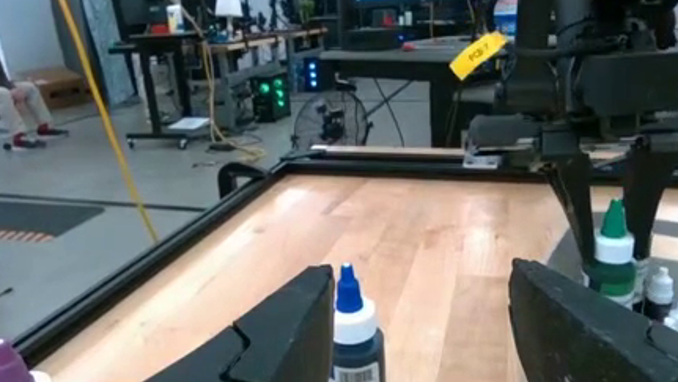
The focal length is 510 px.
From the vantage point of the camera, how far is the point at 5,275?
2.49 metres

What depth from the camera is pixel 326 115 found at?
3474mm

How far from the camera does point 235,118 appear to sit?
4.70 metres

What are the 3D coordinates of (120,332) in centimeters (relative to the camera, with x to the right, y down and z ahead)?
(-18.6, 12.1, 44.6)

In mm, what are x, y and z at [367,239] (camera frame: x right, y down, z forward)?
(33, 56, 583)

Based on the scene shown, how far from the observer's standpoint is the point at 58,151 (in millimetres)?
4725

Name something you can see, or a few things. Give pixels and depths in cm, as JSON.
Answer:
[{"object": "blue-capped bottle", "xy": [354, 368], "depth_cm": 27.7}, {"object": "purple cap", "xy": [8, 363], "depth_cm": 23.3}]

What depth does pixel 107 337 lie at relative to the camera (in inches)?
17.32

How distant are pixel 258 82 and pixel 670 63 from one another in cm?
464.0

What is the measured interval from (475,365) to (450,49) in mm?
1039

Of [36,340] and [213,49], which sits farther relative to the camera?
[213,49]

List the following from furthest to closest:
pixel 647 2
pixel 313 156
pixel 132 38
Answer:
pixel 132 38, pixel 313 156, pixel 647 2

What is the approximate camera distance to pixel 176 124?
4676 millimetres

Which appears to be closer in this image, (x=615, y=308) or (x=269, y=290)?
(x=615, y=308)

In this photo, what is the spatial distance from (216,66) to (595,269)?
460.4 centimetres

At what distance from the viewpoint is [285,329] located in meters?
0.07

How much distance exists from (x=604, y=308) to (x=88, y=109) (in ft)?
21.66

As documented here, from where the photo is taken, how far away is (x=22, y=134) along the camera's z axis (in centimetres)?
477.7
